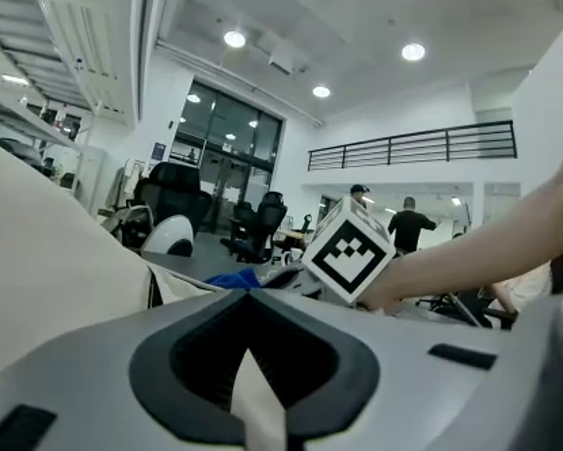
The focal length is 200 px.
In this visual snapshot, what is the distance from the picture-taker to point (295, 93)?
5.965m

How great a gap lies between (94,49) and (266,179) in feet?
18.414

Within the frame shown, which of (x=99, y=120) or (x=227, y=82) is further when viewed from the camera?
(x=227, y=82)

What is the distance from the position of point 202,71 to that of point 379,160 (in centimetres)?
552.7

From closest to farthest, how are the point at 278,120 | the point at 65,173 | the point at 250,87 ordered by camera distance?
the point at 65,173
the point at 250,87
the point at 278,120

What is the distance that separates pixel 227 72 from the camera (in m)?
4.547

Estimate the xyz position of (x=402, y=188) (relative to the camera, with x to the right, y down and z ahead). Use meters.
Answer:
(3.110, -0.856, 4.951)

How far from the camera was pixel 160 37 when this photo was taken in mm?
3242

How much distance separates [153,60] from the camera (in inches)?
143.54

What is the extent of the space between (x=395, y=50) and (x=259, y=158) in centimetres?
497.4

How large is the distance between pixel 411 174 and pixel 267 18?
518.1 cm

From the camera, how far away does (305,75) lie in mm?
5317

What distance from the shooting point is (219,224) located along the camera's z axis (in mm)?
5841

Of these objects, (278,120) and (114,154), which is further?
(278,120)

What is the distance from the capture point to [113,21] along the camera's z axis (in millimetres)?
881

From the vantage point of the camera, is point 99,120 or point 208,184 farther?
point 208,184

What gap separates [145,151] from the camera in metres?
4.119

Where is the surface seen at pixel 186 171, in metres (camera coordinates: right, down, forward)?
(-0.607, -0.337, 1.184)

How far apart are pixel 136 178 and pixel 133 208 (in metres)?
4.191

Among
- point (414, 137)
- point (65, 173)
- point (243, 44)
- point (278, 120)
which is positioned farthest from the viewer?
point (278, 120)

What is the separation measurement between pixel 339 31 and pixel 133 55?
4.802 m

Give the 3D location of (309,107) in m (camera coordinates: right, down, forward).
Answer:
(1.119, -4.052, 6.471)

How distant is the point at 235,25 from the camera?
143.59 inches
